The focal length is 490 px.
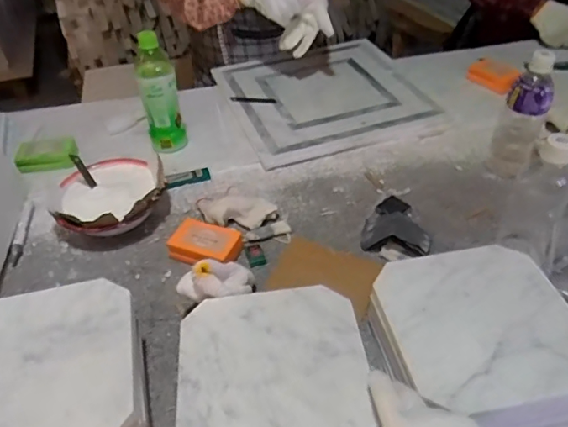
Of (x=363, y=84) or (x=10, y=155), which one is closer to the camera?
(x=10, y=155)

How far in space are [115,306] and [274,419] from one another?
0.21 m

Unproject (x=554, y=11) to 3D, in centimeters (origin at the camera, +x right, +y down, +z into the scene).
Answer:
(65.6, -49.1, 119.8)

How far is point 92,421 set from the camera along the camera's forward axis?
435mm

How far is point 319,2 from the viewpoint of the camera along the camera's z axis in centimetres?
101.8

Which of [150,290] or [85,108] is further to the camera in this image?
[85,108]

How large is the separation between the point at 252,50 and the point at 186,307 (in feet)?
2.36

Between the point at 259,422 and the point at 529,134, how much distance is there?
2.178 feet

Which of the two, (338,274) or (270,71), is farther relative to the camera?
(270,71)

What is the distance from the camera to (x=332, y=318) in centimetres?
56.5

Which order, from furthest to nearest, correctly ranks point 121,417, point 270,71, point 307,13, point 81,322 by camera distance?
1. point 270,71
2. point 307,13
3. point 81,322
4. point 121,417

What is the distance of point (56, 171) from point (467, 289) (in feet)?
2.31

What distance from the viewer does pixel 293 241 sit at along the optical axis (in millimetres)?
740

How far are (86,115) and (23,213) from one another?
1.024 feet

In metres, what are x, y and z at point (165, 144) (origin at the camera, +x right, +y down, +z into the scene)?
(-0.218, -0.128, 0.910)

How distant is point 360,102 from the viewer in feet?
3.37

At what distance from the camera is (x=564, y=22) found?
120.3cm

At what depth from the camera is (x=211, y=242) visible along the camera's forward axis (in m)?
0.71

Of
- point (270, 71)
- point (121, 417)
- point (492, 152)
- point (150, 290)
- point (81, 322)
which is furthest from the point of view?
point (270, 71)

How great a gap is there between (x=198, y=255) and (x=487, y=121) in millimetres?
604

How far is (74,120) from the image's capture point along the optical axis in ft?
3.33

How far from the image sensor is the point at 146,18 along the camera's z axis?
2690mm

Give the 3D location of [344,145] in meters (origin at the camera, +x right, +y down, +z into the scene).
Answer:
(0.115, -0.127, 0.928)
